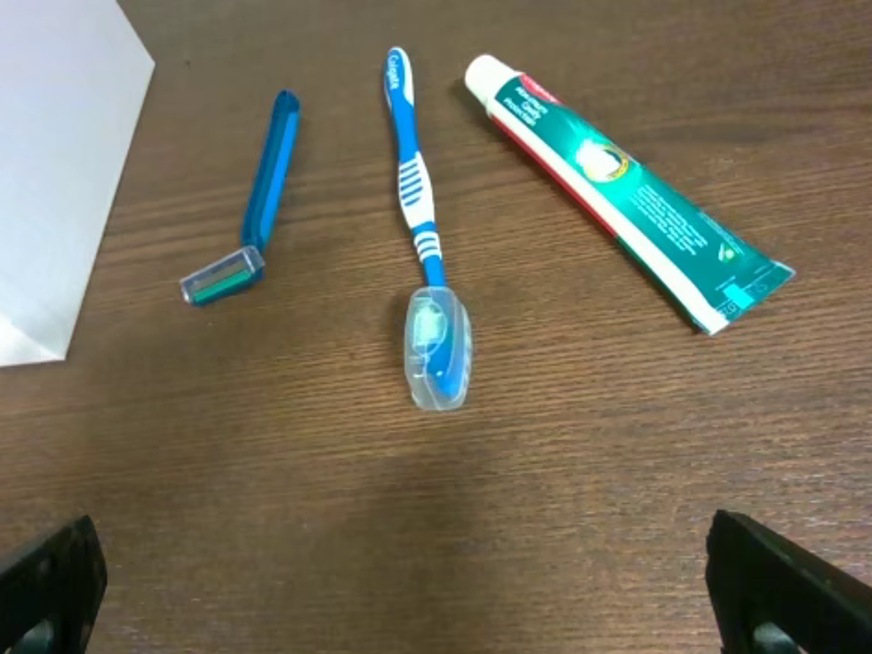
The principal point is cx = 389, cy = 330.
Q: In cm, how far is the toothpaste tube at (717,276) from the fingertips along x, y and z, given camera axes x right, y down, z forward? Positive values mean it lies in that axis's positive direction from the fingertips.
A: (10.5, -5.2, 9.6)
